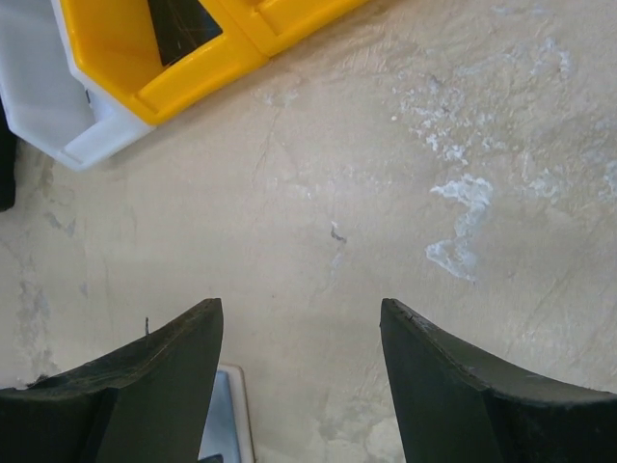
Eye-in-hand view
Question: Of the two, the surface at (537,238) and the surface at (398,394), which one is farther back?
Answer: the surface at (537,238)

Question: In the actual world, the surface at (33,39) is how far from the surface at (30,328)? Write numbers in words.
Answer: thirty-nine centimetres

Question: Estimate the distance from the camera to the surface at (107,273). Write numbers in words.
Answer: forty-four centimetres

Question: Could you check which is nearer to the camera, the surface at (33,39) or the surface at (397,283)?
Answer: the surface at (397,283)

Question: Of the surface at (174,29) and the surface at (30,328), which is a longer way from the camera?
Answer: the surface at (30,328)

Question: What's the as-the-crow-flies distance from the surface at (398,394) to the surface at (174,29)? Write numbers in words.
Answer: thirty-one centimetres

